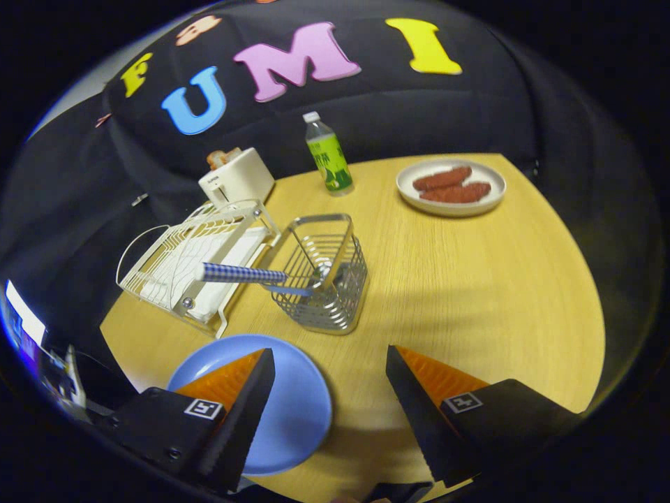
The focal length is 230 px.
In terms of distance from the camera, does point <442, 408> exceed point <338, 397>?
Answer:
No.
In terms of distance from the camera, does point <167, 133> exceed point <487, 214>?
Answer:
Yes.
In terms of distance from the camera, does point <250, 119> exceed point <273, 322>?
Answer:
Yes.
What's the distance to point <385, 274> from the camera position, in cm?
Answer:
27.6 cm.
